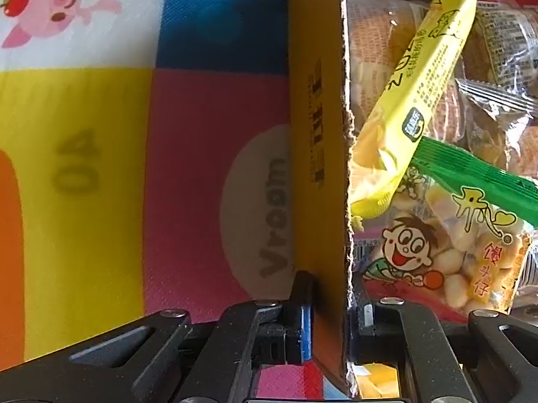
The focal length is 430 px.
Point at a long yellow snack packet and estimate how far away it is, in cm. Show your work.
Pixel: (424, 77)
Edges: (387, 83), (435, 107)
Apparent size = sqrt((435 - 387)^2 + (107 - 83)^2) = 54 px
Real size ≈ 2.0 cm
Depth = focal length * real size / apparent size = 430 * 2.0 / 54 = 15.9 cm
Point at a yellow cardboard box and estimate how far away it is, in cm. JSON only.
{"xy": [318, 122], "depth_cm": 14.4}
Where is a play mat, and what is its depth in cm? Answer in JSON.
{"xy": [36, 145], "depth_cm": 16.6}
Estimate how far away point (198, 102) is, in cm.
19.2
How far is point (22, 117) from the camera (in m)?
0.165
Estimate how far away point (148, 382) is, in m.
0.065
